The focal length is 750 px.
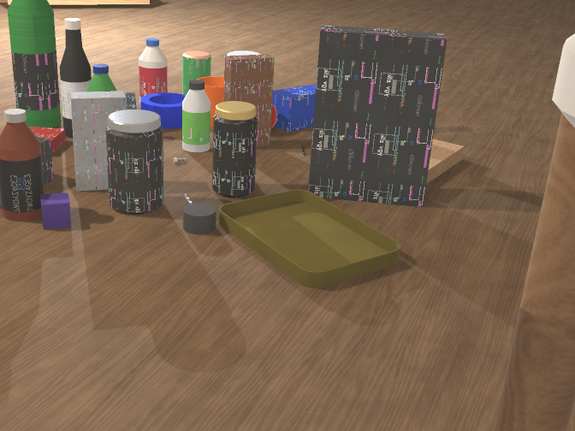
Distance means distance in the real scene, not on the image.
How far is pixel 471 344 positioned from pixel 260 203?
17.81 inches

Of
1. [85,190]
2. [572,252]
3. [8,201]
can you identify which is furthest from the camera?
[85,190]

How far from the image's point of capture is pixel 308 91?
164.8cm

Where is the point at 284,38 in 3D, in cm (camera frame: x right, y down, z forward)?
(-1.0, -61.4, 259.2)

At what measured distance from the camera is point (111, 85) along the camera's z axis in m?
1.45

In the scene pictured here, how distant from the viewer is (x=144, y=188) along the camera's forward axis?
1.17 meters

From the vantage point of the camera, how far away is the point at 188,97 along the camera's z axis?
1441 mm

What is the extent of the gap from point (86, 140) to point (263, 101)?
39.6 cm

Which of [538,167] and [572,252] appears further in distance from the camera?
[538,167]

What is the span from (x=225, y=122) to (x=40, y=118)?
52.1 centimetres

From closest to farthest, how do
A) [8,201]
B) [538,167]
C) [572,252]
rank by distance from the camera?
[572,252], [8,201], [538,167]

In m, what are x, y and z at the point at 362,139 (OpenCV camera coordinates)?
(0.125, -0.126, 1.248)

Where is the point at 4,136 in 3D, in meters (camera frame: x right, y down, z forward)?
(-0.417, -0.117, 1.101)

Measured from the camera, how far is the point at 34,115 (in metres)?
1.53

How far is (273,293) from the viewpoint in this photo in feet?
3.24

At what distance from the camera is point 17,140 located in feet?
3.61

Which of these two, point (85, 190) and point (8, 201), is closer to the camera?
point (8, 201)

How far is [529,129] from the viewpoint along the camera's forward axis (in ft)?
5.73

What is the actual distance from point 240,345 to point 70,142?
2.549 ft

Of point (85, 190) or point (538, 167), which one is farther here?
point (538, 167)

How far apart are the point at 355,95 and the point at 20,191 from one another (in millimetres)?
544

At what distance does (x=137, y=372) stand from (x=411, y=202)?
631mm

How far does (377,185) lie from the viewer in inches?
50.29
